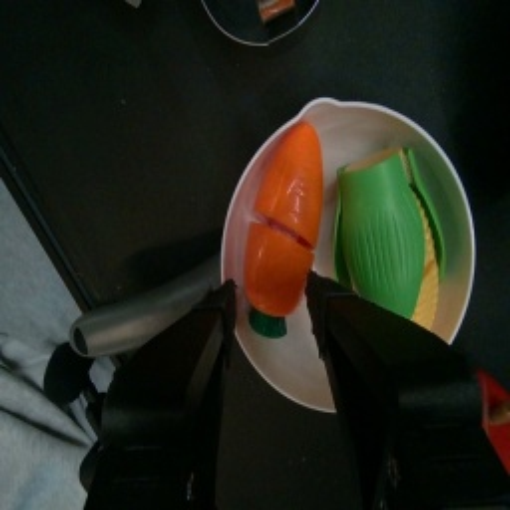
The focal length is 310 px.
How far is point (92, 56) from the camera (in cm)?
17.7
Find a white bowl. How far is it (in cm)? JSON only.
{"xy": [457, 210], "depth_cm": 13.6}
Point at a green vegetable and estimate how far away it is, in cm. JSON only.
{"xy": [383, 238], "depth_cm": 13.5}
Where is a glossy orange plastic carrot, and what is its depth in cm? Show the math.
Location: (283, 216)
Opposite edges: (254, 222), (317, 235)
Span in pixels = sqrt((317 - 254)^2 + (235 - 222)^2) = 64 px
True span ≈ 3.2 cm
Depth = focal length * true span / span in pixels = 310 * 3.2 / 64 = 15.5 cm
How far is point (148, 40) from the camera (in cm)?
17.0
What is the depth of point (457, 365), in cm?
7.4
